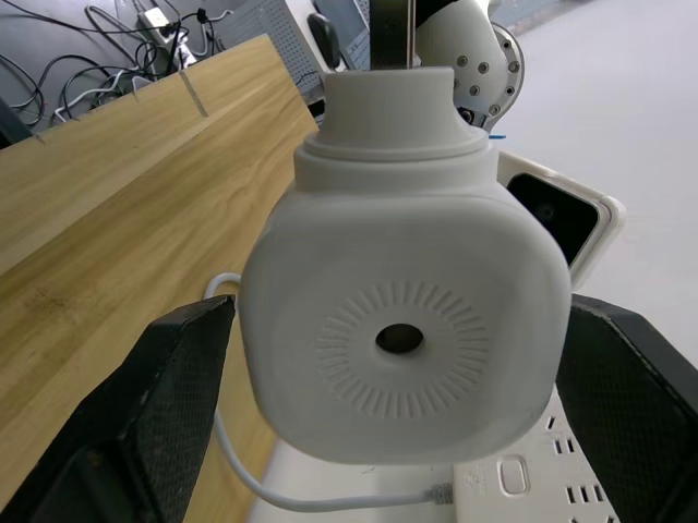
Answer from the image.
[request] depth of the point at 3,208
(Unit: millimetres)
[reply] Estimated at 238 mm.
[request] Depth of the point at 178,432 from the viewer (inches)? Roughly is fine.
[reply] Around 3 in.
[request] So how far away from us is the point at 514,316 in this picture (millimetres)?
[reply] Approximately 69 mm.
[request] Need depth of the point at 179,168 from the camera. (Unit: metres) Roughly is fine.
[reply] That's 0.37 m.
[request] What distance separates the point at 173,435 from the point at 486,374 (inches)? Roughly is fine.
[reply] About 2 in.
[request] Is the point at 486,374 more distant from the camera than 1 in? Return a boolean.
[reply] true
